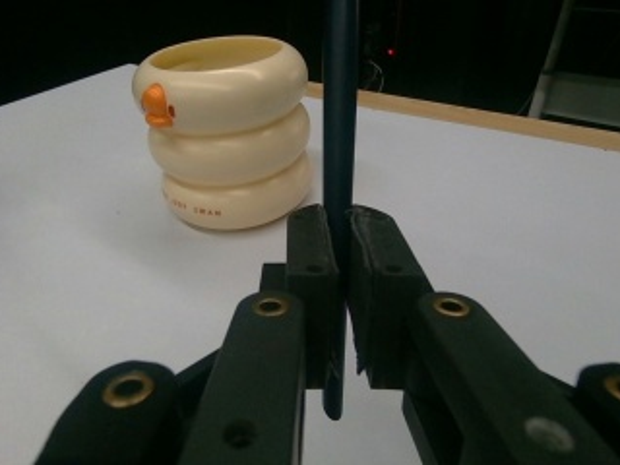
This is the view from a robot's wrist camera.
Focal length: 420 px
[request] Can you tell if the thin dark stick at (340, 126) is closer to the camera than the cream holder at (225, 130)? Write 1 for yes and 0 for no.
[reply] 1
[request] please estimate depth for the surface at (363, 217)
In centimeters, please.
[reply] roughly 8.9 cm
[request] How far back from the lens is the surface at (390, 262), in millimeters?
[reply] roughly 73 mm
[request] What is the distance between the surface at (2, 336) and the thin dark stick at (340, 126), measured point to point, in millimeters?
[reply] roughly 215 mm
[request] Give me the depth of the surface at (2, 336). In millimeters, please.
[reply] roughly 207 mm
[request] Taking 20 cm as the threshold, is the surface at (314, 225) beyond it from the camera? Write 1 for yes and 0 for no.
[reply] 0
